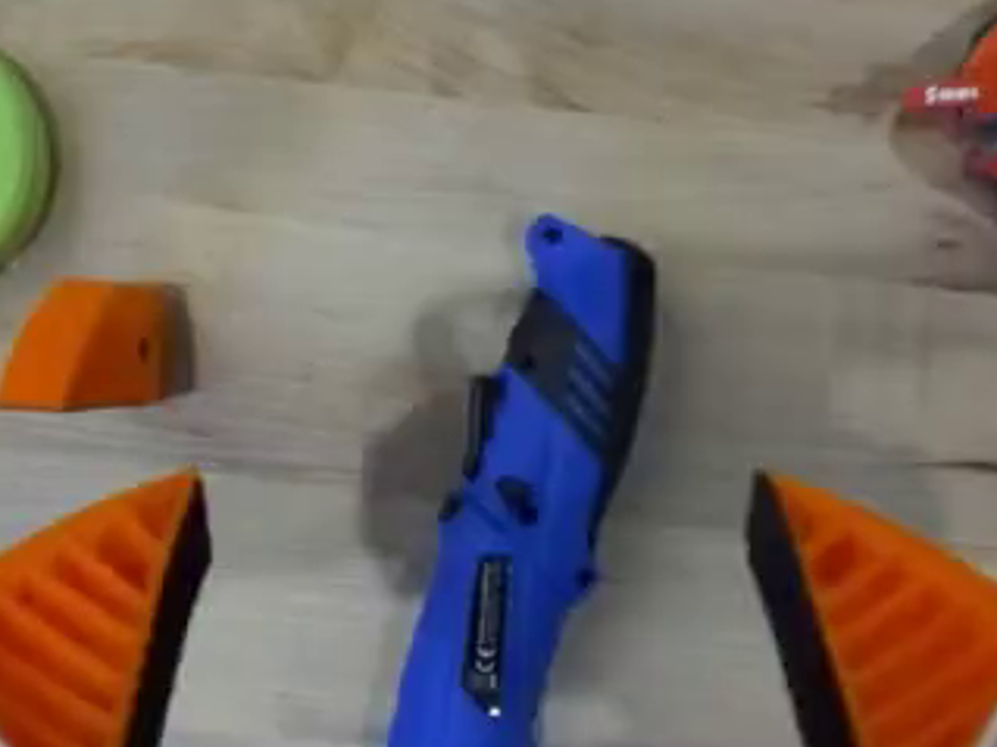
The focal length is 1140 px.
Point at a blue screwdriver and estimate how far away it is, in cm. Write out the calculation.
Location: (557, 407)
Edges: (438, 542), (592, 582)
Span in the image = √((592 - 438)² + (582 - 542)²) = 159 px
Actual span ≈ 5.2 cm
Depth = focal length × actual span / span in the image = 1140 × 5.2 / 159 = 37.3 cm
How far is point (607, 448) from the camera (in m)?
0.36
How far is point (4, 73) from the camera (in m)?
0.37
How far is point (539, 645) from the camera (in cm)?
36.3
